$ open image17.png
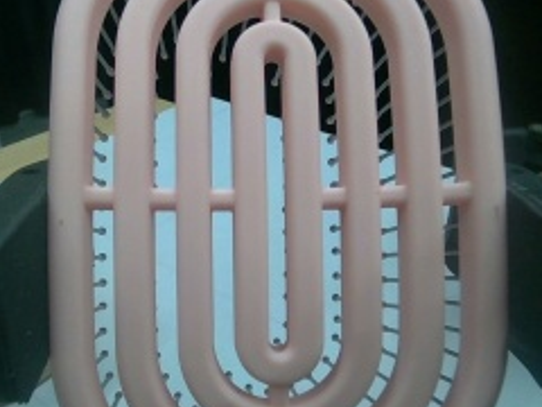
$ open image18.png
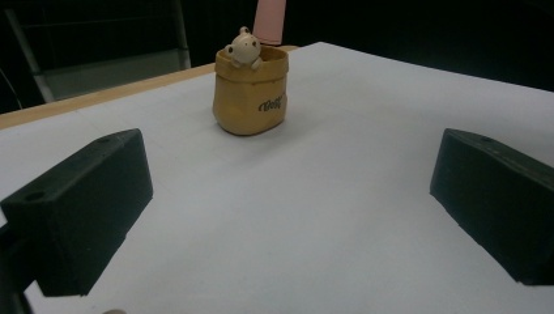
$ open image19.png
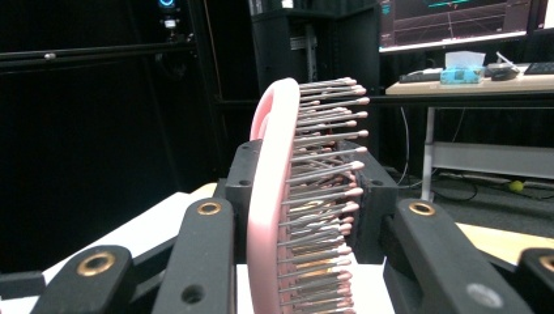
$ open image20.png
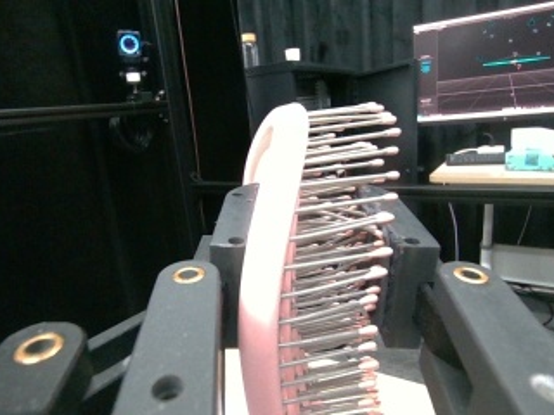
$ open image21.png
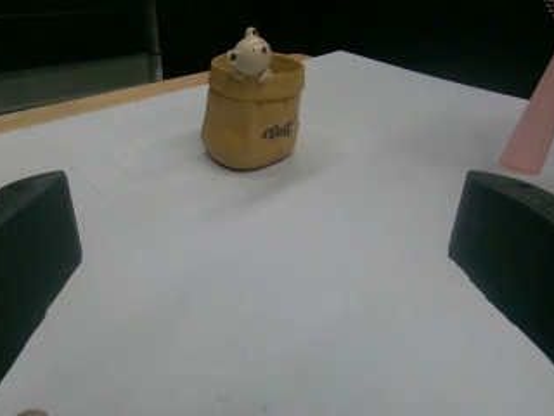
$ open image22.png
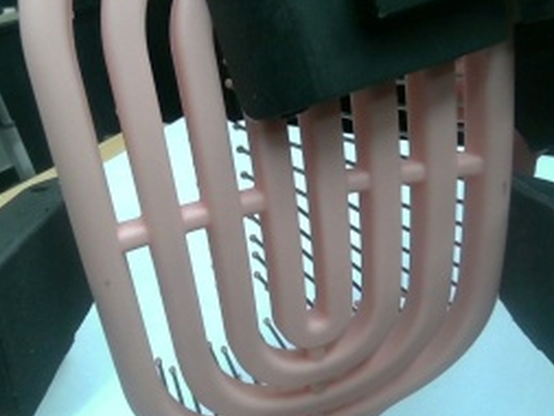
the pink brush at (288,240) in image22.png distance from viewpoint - 73 millimetres
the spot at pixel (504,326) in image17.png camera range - 77 millimetres
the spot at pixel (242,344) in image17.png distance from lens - 74 millimetres
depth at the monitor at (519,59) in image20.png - 1240 millimetres
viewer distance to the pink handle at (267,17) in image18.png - 289 millimetres
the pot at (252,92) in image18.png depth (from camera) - 282 millimetres
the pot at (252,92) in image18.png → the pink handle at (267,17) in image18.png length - 80 millimetres
